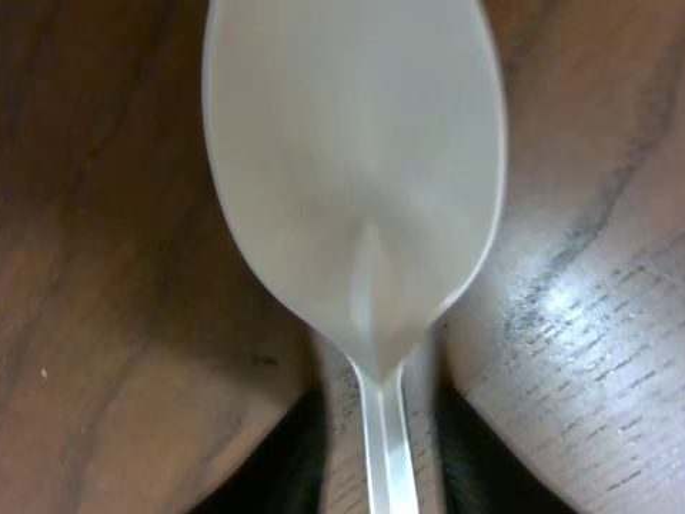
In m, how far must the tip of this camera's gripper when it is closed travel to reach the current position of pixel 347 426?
0.005

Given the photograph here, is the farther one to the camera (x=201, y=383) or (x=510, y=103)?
(x=201, y=383)

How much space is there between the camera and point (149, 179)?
0.232 ft

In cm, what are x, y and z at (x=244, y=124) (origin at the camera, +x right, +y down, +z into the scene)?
(-1.3, -1.7, 6.1)

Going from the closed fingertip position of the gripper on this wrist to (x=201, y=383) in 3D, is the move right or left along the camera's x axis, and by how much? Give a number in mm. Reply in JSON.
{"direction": "left", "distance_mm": 33}

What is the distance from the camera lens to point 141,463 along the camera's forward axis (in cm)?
10.4

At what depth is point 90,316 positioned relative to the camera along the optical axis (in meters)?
0.084

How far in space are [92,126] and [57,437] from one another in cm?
7.0

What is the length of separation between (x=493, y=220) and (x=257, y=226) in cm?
3.4

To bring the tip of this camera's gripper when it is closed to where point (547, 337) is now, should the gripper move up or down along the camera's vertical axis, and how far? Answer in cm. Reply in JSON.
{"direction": "up", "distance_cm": 2.0}

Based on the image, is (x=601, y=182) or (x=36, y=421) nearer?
(x=601, y=182)

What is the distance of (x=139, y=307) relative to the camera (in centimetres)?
8.3

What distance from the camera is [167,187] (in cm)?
7.1

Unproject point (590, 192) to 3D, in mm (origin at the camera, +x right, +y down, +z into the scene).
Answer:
(38, -10, 67)

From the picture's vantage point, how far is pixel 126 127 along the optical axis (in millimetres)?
67

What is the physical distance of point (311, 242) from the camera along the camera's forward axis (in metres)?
0.067

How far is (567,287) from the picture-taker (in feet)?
0.248

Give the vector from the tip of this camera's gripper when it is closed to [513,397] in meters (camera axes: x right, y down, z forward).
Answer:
(0.027, -0.007, -0.006)

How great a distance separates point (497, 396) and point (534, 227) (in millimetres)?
37

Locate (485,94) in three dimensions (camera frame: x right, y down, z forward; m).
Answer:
(0.018, -0.021, 0.058)

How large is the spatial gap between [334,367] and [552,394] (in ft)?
0.141

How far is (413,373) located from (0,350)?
0.076m

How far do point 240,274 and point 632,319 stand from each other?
0.069 meters

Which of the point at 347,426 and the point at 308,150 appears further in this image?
the point at 347,426

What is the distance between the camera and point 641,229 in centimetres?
7.0
